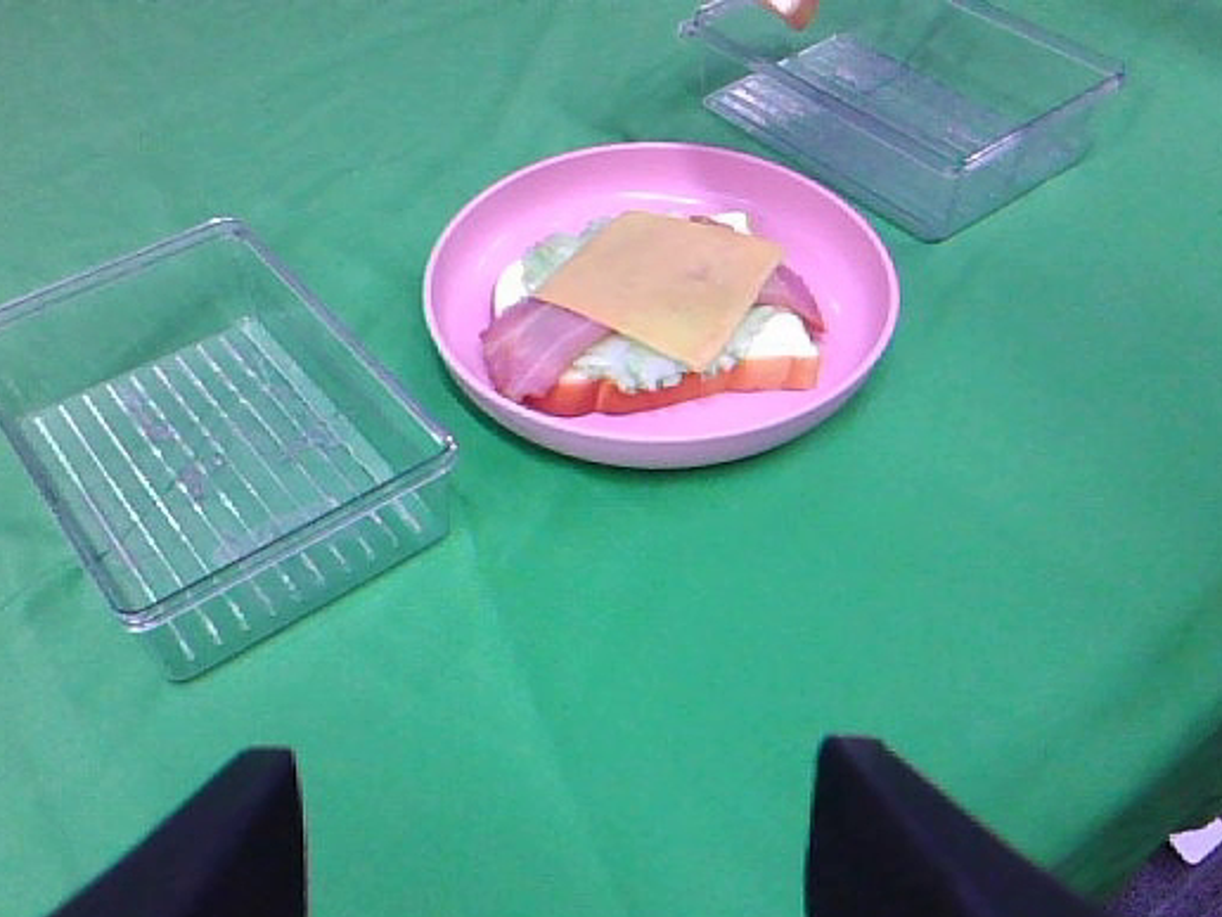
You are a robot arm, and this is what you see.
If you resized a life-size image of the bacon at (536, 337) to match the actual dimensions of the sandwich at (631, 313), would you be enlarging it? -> yes
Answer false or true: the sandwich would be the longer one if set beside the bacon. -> true
